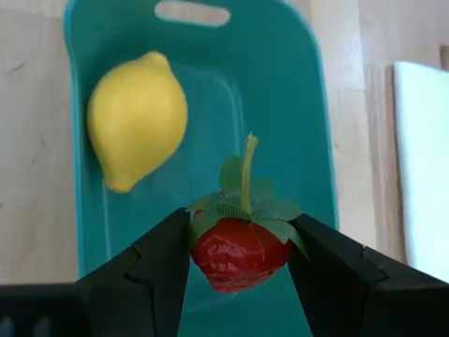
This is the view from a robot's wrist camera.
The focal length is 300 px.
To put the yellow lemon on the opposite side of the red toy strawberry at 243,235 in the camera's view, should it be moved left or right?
right
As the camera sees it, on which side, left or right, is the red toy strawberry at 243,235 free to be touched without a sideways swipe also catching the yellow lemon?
right
